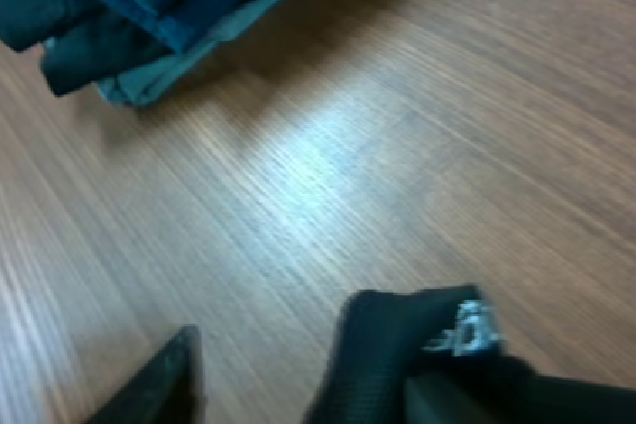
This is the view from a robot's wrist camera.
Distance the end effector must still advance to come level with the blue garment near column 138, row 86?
~21.7 centimetres.

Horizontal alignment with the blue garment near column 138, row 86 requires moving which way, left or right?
Left.

